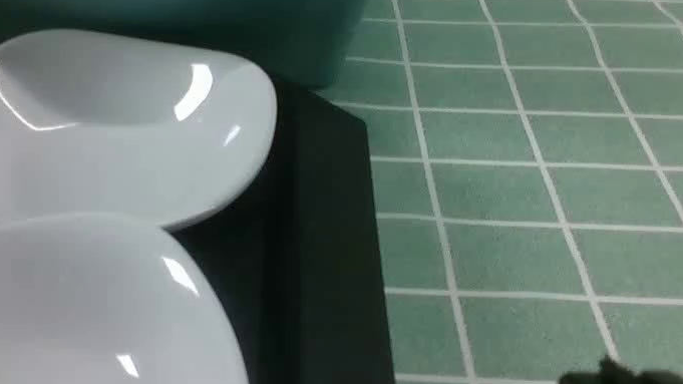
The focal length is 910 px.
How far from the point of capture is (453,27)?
0.481 m

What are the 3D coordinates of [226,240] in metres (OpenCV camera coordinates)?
(-0.042, 0.018, 0.331)

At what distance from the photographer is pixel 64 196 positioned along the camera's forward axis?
339 millimetres

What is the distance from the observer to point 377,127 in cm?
40.0

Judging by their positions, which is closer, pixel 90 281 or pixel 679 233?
pixel 90 281

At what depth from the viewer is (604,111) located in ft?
1.383

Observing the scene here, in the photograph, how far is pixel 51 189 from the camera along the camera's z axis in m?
0.342

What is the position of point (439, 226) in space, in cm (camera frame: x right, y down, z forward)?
(3.7, 1.3, 34.9)

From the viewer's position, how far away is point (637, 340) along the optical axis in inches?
12.09

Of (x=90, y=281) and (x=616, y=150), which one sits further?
(x=616, y=150)

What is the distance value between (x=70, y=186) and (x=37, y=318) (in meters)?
0.084

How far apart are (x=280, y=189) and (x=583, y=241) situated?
11.5cm

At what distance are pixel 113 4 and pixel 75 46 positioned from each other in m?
0.024

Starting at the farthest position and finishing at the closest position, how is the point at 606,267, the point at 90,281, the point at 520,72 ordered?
the point at 520,72
the point at 606,267
the point at 90,281

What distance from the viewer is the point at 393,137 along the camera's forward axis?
394 millimetres

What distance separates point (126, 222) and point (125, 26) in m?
0.146

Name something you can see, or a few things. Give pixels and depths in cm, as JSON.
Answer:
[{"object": "tray", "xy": [329, 277], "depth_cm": 28.0}]

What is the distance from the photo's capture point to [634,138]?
1.331 feet
